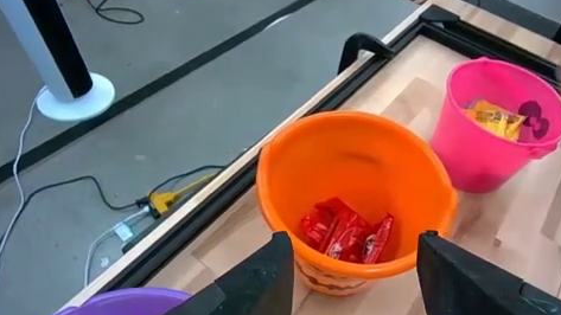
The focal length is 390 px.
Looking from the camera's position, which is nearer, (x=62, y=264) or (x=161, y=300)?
(x=161, y=300)

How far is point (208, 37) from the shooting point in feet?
6.787

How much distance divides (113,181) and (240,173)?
117.0 cm

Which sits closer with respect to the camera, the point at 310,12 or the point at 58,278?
the point at 58,278

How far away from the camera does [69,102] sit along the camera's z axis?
170.2cm

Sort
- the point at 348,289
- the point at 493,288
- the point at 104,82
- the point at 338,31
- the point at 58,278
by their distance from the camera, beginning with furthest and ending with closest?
1. the point at 338,31
2. the point at 104,82
3. the point at 58,278
4. the point at 348,289
5. the point at 493,288

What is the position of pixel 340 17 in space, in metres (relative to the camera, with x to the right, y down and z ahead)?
(0.356, -0.811, 2.250)

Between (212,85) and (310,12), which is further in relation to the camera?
(310,12)

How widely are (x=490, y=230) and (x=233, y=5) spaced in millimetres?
2127

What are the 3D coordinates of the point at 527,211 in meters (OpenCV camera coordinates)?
(0.319, 0.069, 0.460)

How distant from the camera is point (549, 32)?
224.5cm

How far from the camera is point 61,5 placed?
7.203ft

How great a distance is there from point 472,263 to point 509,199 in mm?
471

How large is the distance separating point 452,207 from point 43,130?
172.0 centimetres

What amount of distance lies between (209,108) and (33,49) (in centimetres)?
64.4

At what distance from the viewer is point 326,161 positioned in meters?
0.399

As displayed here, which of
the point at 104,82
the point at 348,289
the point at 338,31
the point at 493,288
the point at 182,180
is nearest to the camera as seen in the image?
the point at 493,288

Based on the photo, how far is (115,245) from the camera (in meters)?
1.322

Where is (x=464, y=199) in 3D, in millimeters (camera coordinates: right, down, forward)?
(237, 54, 471)

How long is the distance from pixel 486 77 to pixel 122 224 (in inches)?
49.11

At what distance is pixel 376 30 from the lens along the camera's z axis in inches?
85.80

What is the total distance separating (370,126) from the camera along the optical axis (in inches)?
14.64

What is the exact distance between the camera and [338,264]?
0.272 metres
